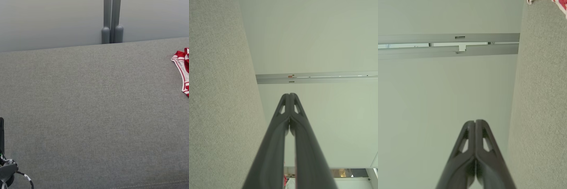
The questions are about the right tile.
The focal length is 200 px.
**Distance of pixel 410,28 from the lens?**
67.9 centimeters

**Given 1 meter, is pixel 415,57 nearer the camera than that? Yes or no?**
Yes

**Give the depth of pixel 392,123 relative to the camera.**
81.0 centimeters

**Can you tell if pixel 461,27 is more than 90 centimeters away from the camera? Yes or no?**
No

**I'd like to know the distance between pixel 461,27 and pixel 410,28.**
16.8 centimeters

